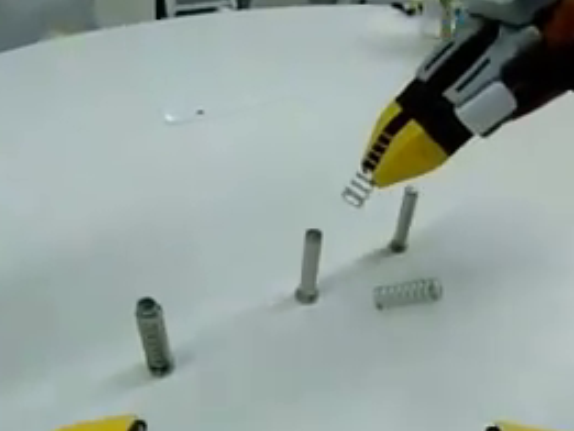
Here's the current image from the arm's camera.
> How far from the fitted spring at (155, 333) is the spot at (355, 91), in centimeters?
Roughly 54.7cm.
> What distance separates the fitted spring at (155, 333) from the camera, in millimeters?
Roughly 251mm from the viewpoint.
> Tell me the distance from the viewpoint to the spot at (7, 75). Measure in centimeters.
Depth: 74.3cm.
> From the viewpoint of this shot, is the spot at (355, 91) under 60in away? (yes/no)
Yes
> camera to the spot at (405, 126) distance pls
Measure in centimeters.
Around 26.5cm.
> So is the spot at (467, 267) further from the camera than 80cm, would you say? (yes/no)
No
